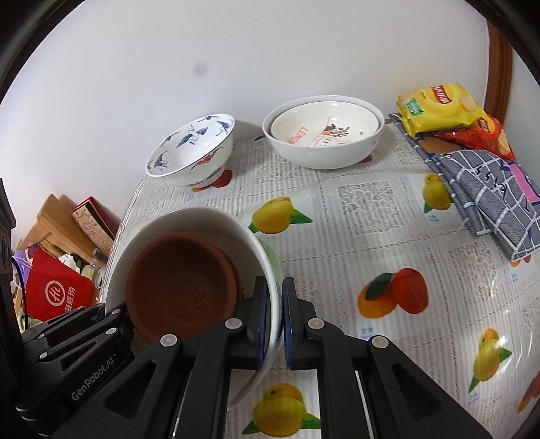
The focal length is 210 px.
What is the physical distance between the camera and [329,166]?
278mm

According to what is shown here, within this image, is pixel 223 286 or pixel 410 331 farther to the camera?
pixel 410 331

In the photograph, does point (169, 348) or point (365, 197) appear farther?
point (365, 197)

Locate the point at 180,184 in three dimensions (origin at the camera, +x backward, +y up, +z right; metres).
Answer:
(-0.311, 0.074, -0.155)

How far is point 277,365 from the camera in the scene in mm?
177

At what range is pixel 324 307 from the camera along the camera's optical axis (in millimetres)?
201

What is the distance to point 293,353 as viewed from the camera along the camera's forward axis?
0.218ft

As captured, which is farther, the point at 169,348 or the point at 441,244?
the point at 441,244

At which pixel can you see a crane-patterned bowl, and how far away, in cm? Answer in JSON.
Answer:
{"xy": [192, 152], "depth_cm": 39.5}

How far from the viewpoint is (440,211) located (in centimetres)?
22.2

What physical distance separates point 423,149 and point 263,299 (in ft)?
1.229

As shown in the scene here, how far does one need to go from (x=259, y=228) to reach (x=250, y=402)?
0.210m

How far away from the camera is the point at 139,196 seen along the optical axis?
1.347ft

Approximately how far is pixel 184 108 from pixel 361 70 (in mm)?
373

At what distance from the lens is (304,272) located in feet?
0.748

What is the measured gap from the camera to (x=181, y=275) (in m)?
0.127

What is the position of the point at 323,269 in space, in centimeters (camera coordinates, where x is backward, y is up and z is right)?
(-22.5, -4.4, 5.4)

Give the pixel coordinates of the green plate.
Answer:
(275,260)

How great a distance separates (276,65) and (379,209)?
1.033ft
